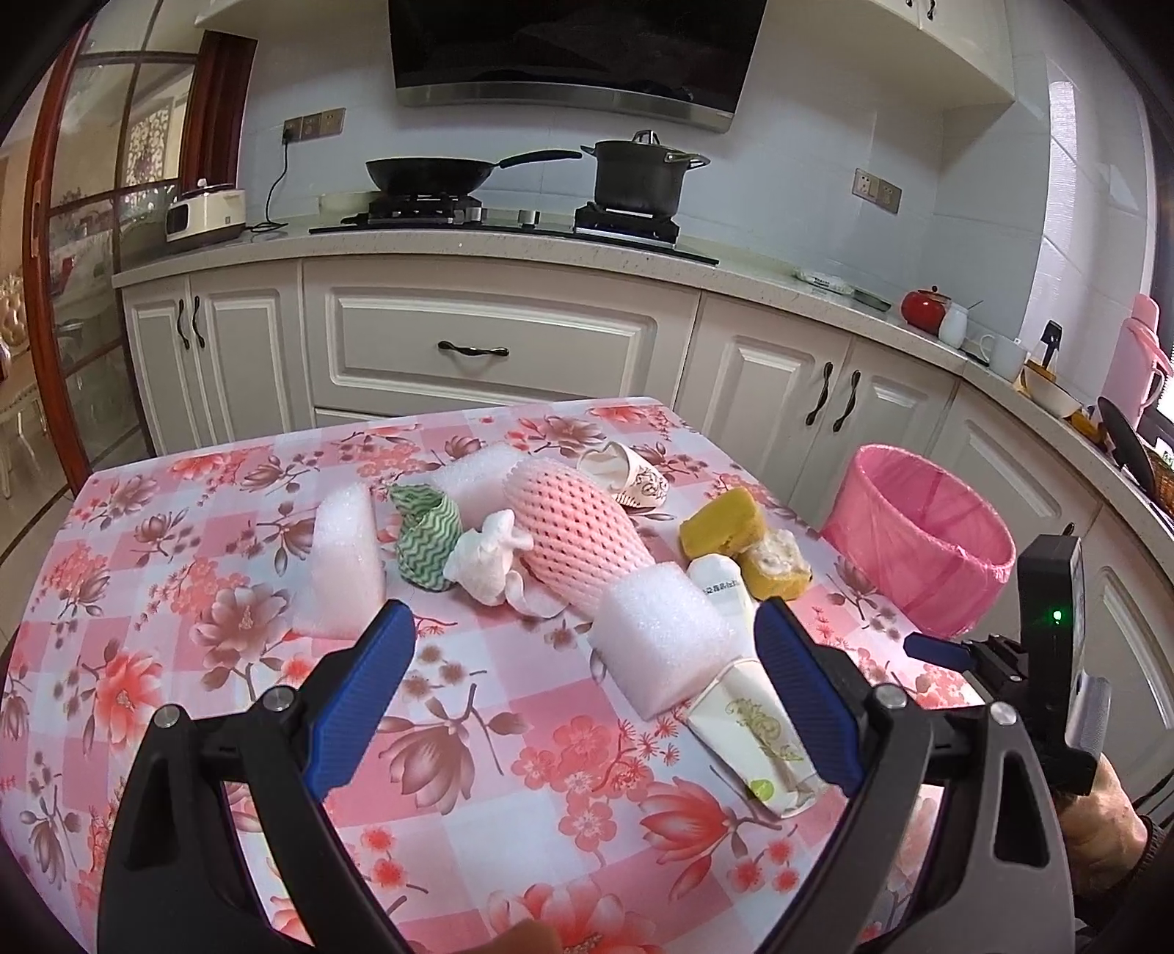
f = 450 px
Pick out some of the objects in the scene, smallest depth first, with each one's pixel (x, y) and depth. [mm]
- white foam block: [660, 638]; 222 mm
- crushed paper cup: [739, 716]; 223 mm
- white foam block: [347, 571]; 225 mm
- white crumpled tissue: [482, 562]; 263 mm
- crushed paper cup: [431, 528]; 271 mm
- pink foam fruit net: [585, 541]; 288 mm
- pink trash bin: [927, 541]; 315 mm
- yellow sponge: [774, 566]; 328 mm
- white foam block: [475, 481]; 334 mm
- yellow sponge: [729, 524]; 338 mm
- crushed paper cup: [618, 470]; 384 mm
- black cooking pot: [641, 175]; 755 mm
- black frying pan: [429, 176]; 761 mm
- red kettle: [925, 310]; 881 mm

